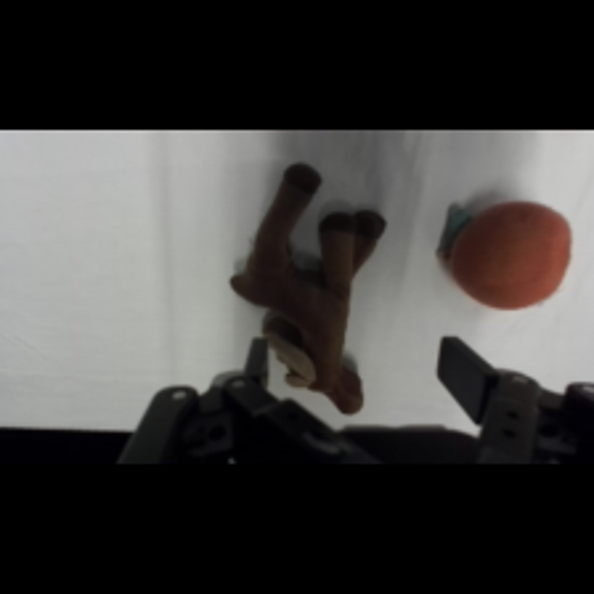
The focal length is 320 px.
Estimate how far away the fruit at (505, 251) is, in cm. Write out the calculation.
Physical span ≈ 8.5 cm
Opposite edges: (505, 202), (505, 308)
Apparent span = 308 − 202 = 106 px
Depth = focal length × physical span / apparent span = 320 × 8.5 / 106 = 25.7 cm
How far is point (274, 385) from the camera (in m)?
0.36
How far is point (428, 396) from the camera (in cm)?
37.4
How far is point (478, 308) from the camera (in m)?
0.34
